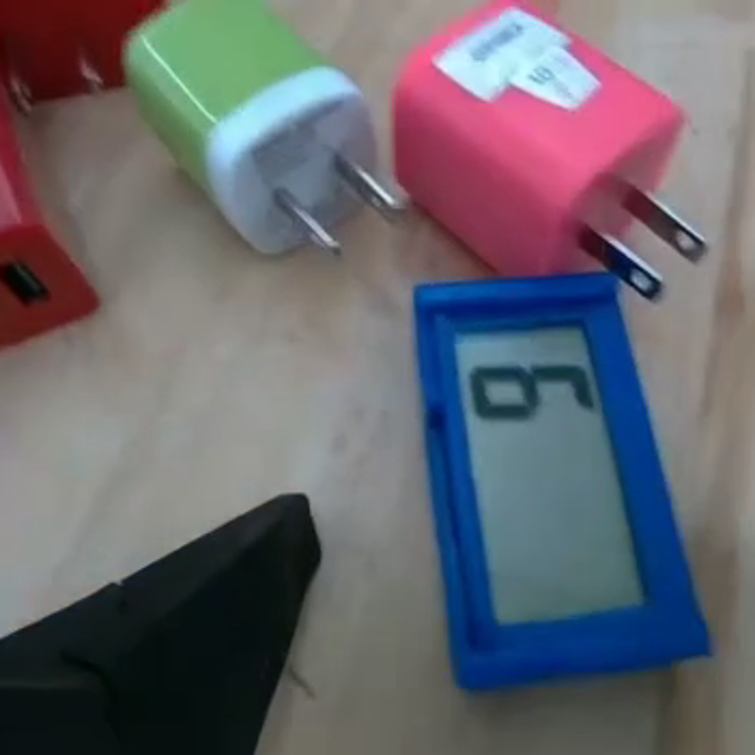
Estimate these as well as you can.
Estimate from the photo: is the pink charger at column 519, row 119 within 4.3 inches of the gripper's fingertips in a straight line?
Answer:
yes
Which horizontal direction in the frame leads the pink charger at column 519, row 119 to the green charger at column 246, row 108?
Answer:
left
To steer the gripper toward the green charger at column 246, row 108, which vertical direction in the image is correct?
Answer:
up
